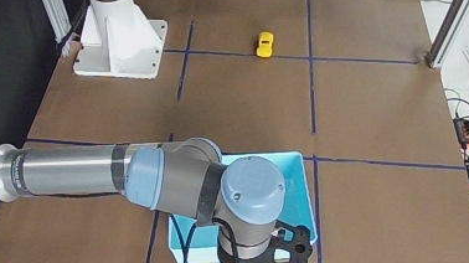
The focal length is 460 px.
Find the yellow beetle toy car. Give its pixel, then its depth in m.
(266, 39), 1.464 m
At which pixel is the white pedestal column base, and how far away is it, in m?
(117, 36), 1.371 m
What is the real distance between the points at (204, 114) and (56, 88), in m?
0.46
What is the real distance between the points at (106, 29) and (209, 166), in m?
0.95
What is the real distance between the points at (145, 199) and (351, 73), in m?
1.05
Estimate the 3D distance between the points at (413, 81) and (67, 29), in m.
1.08
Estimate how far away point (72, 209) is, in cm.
115.0
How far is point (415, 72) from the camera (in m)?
1.43
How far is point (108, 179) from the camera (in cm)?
69.3
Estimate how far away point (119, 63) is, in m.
1.42
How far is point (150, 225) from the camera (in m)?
1.12
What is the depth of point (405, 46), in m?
1.50
